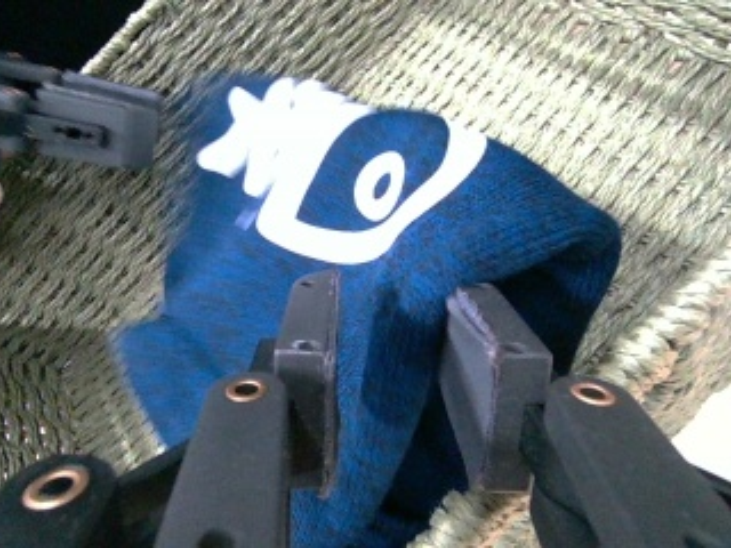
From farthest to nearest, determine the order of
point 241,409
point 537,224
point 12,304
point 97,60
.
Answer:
point 12,304 > point 97,60 > point 537,224 > point 241,409

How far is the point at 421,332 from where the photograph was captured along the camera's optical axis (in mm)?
95

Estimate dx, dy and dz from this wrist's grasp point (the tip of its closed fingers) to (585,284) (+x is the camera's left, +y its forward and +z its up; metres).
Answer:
(-0.046, 0.001, 0.004)

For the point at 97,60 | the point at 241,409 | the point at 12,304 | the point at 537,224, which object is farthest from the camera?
the point at 12,304

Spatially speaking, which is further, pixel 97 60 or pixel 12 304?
pixel 12 304

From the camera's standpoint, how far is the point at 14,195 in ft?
0.796

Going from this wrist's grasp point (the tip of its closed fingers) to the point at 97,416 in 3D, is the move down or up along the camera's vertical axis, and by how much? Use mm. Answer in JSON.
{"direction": "down", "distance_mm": 80}

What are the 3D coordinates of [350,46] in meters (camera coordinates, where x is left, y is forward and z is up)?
(0.010, 0.311, 0.143)

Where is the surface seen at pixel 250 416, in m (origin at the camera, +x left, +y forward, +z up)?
(0.015, 0.062, -0.018)

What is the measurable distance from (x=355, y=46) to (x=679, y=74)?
0.177 m

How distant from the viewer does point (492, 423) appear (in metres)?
0.072

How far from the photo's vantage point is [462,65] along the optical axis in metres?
0.295

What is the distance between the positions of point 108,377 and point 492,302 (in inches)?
11.27

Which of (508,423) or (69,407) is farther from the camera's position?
(69,407)

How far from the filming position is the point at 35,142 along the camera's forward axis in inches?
6.95

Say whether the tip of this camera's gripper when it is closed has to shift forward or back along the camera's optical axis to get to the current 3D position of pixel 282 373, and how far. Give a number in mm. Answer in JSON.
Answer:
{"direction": "back", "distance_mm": 40}

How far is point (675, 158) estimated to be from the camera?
0.220 meters

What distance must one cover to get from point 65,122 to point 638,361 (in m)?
0.192

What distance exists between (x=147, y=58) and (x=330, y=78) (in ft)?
0.373

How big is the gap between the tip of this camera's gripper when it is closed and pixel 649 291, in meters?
0.141

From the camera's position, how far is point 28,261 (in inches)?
10.45

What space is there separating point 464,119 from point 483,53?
0.159ft

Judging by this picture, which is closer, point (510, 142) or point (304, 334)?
point (304, 334)

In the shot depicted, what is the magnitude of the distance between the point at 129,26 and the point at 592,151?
0.751 ft

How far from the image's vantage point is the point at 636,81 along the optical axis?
24.3cm

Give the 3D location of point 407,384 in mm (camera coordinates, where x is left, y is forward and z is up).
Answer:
(-8, 97, -22)

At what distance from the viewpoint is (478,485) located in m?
0.075
